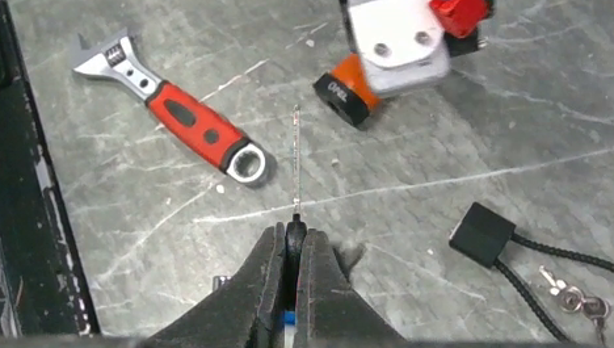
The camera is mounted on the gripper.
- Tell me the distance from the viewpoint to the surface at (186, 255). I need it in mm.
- Around 447 mm.
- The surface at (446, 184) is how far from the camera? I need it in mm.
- Approximately 402 mm.
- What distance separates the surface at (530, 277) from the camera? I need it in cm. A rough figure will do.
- It's about 36 cm away.
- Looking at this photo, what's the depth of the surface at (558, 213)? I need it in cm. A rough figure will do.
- Somewhere near 37 cm.
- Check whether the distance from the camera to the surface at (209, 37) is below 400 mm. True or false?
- false
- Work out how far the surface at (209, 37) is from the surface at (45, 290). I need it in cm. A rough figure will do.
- Just about 26 cm.
